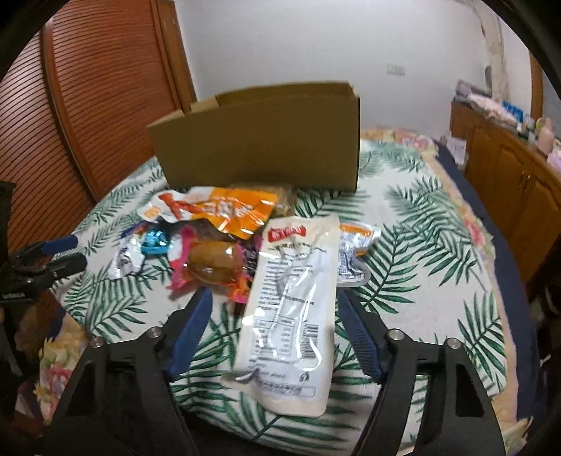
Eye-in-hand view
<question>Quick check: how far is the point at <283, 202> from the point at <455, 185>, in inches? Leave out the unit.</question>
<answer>35</answer>
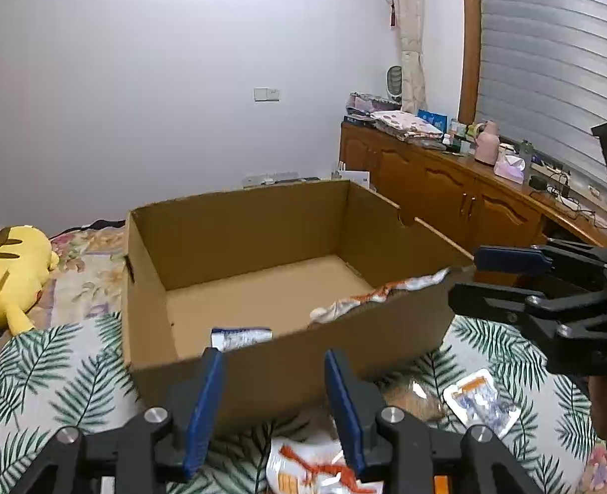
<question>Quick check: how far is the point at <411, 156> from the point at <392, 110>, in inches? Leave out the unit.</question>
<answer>21</answer>
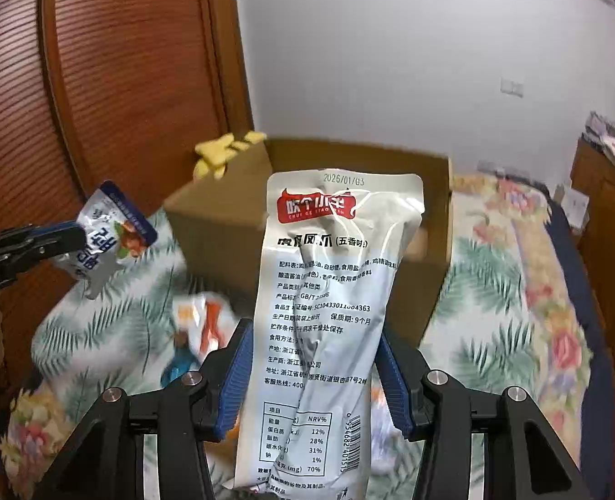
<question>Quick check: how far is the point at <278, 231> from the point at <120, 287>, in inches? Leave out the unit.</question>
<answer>15</answer>
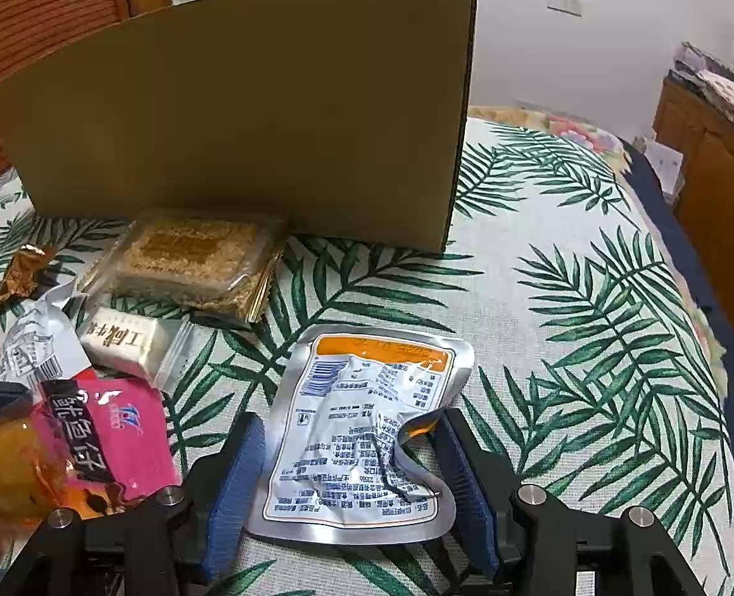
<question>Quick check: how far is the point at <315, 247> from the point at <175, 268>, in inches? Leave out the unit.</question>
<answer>3</answer>
